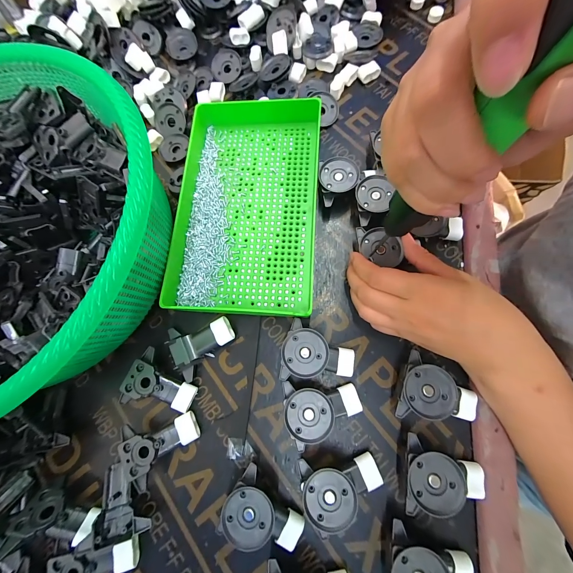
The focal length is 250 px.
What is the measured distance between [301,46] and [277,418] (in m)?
0.46

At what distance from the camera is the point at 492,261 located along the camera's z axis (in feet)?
0.80

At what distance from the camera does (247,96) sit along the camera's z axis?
0.33 m

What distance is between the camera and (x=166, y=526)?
23.0 cm

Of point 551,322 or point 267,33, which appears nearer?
point 551,322

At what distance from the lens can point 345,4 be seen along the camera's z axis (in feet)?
1.10

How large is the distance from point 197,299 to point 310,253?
129 millimetres

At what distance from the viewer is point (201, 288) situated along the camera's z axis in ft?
0.86

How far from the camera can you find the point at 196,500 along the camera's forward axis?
0.754 ft

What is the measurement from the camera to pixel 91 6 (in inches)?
13.44

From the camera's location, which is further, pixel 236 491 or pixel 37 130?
pixel 37 130

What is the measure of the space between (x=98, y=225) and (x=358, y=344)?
0.31m

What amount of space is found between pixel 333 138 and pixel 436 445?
1.137ft

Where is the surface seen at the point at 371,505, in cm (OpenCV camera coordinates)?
(7.4, 19.2, 21.6)

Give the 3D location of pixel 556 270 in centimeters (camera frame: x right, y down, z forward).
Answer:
(22.4, -1.3, 20.4)

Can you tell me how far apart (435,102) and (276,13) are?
0.38 meters

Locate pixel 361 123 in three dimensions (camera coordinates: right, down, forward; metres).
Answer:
(0.094, -0.205, 0.309)

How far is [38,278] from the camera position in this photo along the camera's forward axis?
264 millimetres

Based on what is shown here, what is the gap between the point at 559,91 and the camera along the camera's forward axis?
0.08 m

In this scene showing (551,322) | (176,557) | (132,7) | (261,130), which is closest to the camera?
(551,322)

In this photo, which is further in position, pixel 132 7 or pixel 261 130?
pixel 132 7

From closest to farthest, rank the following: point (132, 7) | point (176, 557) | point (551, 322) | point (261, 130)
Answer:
point (551, 322), point (176, 557), point (261, 130), point (132, 7)

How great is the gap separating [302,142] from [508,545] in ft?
1.38
